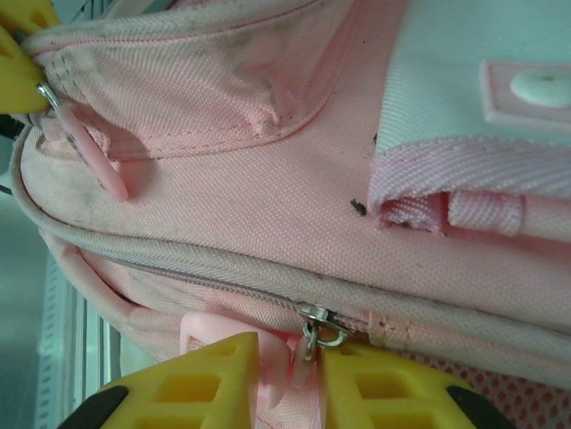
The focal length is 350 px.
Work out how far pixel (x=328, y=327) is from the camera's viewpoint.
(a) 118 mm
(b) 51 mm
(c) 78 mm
c

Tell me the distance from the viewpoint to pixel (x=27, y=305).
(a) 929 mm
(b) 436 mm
b

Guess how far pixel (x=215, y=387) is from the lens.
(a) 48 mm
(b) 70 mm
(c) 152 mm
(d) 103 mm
b

